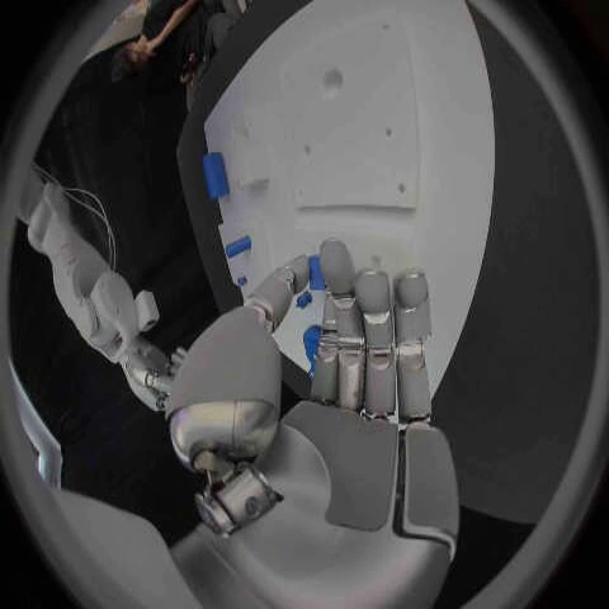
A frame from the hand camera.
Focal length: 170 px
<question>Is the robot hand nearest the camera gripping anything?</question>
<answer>It doesn't appear to be gripping anything, though its thumb and index finger are close to a small blue piece.</answer>
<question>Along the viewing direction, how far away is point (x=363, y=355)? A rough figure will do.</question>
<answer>The depth is 10 centimetres.</answer>
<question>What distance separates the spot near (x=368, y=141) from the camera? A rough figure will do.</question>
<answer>It's 9 centimetres away.</answer>
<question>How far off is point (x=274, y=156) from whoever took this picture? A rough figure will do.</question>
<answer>Its depth is about 16 centimetres.</answer>
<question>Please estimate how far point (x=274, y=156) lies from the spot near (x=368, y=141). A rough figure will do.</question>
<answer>I'd say 10 centimetres.</answer>
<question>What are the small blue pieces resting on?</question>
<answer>A white surface</answer>
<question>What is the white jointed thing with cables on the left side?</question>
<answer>A robot arm</answer>
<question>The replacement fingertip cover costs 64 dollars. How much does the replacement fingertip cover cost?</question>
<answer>The replacement fingertip cover costs 64 dollars.</answer>
